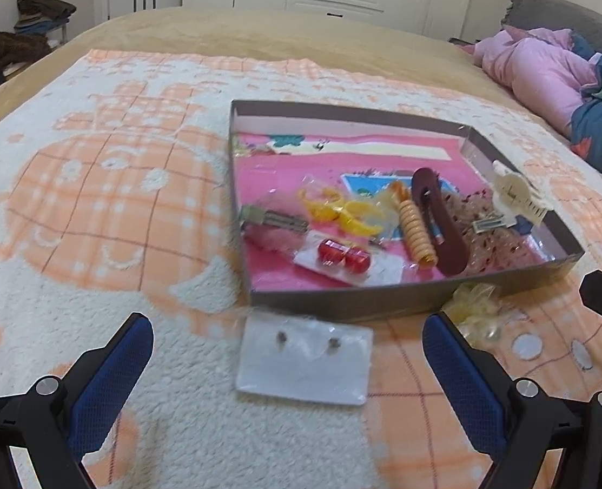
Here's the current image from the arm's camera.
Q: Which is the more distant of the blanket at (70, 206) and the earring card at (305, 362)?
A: The farther one is the blanket.
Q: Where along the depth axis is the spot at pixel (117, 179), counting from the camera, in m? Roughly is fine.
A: 0.24 metres from the camera.
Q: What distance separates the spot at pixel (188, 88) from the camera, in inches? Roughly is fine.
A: Close to 16 inches.
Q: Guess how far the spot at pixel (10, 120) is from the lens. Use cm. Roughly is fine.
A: Estimated at 28 centimetres.
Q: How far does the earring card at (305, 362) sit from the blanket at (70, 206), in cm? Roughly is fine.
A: Just about 21 centimetres.
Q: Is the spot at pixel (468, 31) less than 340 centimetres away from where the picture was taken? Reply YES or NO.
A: YES
